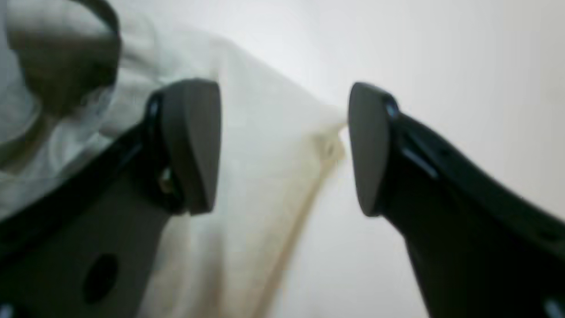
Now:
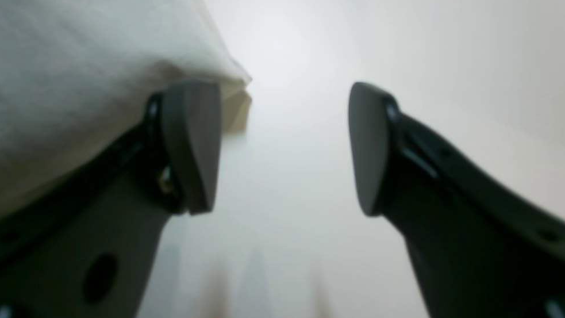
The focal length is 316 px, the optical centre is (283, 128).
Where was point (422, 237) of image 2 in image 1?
on the gripper
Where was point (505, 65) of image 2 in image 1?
[478, 133]
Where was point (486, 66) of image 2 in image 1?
[460, 135]
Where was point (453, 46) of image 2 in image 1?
[429, 115]
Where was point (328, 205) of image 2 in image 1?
[308, 277]
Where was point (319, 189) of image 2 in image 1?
[299, 261]
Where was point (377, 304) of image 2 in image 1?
out of view
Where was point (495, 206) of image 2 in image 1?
on the gripper
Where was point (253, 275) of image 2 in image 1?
out of view
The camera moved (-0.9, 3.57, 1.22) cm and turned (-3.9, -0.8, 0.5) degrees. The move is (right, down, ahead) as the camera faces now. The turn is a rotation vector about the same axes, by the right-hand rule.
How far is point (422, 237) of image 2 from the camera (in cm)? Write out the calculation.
Same point in image 1: it moves with the camera, so can't triangulate
Depth by eye ≈ 7.6 cm
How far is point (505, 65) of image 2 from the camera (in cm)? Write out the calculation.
Same point in image 1: (478, 133)
Lens distortion: small
Without the rotation = (478, 133) rotated by (3.9, 0.8, -0.5) degrees = (484, 110)
Parallax in y = 110 - 65 = 45 px
Pixels from centre = 110 - 128 = -18 px
Depth = (focal length × move down - pixels from centre × move ahead) / parallax = (316 × 3.57 - (-18) × 1.22) / 45 = (1128.12 - (-21.96)) / 45 = 1150.08 / 45 = 25.6 cm
